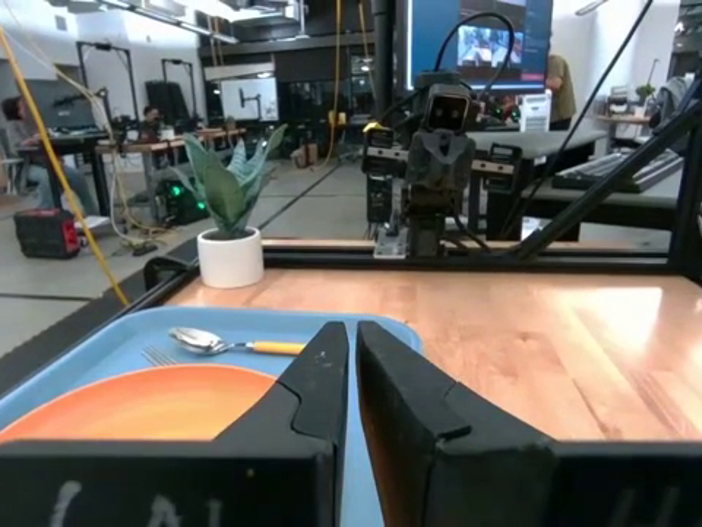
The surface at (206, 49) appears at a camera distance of 5.35m.
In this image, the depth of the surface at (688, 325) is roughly 0.56m.
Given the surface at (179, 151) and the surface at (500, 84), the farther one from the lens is the surface at (179, 151).
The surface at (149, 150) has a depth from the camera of 4.57m.
